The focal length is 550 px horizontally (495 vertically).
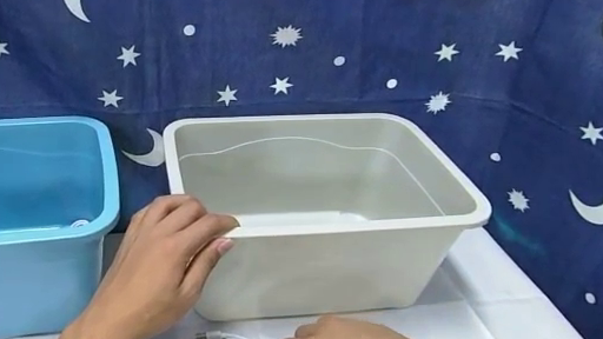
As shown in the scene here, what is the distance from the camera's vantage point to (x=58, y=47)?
55.9cm

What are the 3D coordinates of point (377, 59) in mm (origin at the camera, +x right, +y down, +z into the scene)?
(93, -156, 719)

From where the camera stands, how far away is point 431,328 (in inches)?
27.15

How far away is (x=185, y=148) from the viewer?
0.69 metres

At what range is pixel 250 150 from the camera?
0.72 m

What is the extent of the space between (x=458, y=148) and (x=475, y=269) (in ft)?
0.62

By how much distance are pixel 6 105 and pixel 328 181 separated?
16.94 inches

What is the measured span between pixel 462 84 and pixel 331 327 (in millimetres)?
443

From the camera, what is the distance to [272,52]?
0.67 m

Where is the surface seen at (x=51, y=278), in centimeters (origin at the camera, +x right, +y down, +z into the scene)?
(-24.5, 12.1, 51.8)

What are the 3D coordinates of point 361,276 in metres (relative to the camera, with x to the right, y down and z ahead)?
(0.061, 0.129, 0.646)

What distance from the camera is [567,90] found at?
71.8 cm

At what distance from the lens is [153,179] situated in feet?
2.37

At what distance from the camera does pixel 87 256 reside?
532 mm

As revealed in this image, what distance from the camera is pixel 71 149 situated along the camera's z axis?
642mm
